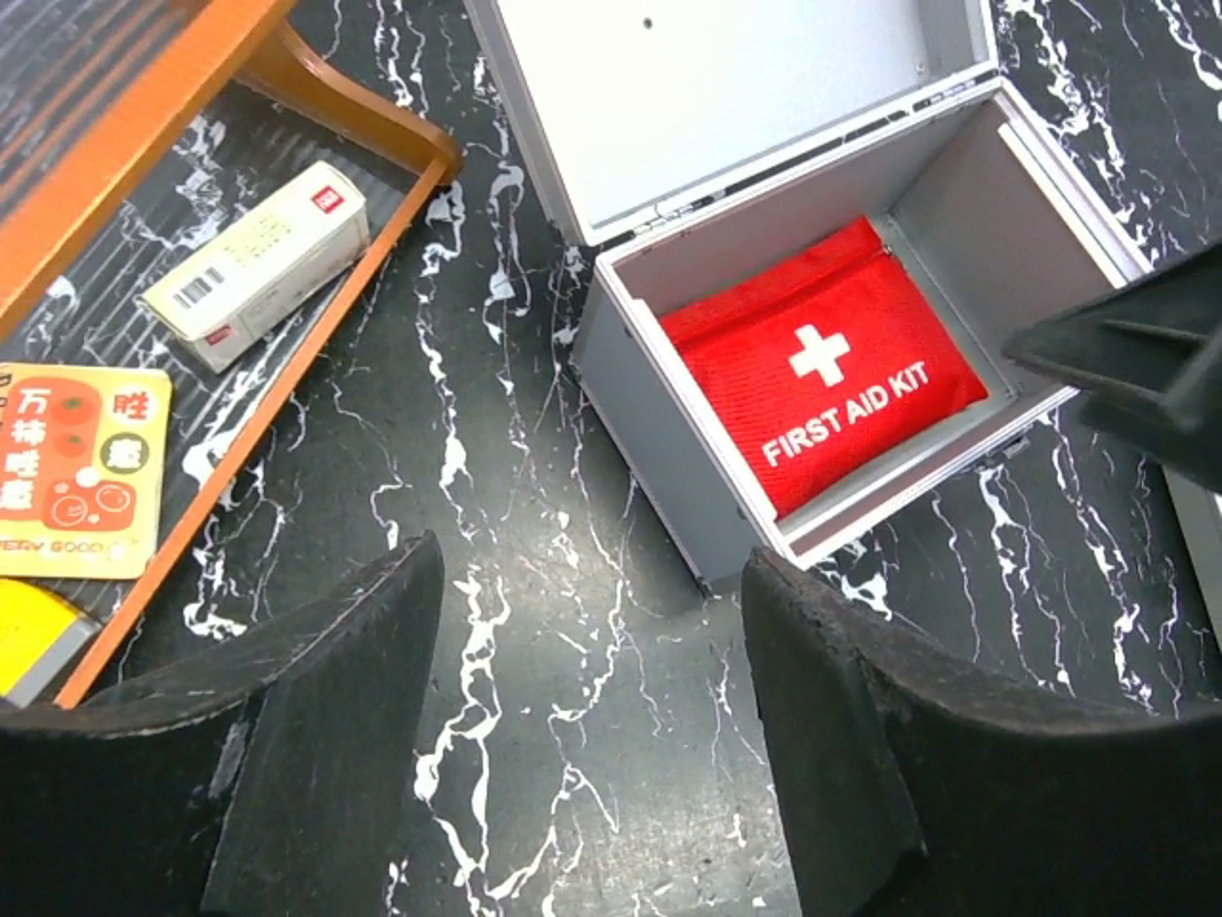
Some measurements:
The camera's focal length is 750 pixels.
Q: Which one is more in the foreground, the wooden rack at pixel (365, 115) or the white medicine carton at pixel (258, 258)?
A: the white medicine carton
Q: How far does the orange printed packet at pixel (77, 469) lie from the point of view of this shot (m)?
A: about 0.362m
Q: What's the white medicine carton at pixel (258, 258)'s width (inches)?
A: about 2.0in
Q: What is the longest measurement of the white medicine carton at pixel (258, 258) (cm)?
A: about 11.5cm
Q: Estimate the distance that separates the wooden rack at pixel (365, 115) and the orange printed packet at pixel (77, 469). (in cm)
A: about 24.3cm
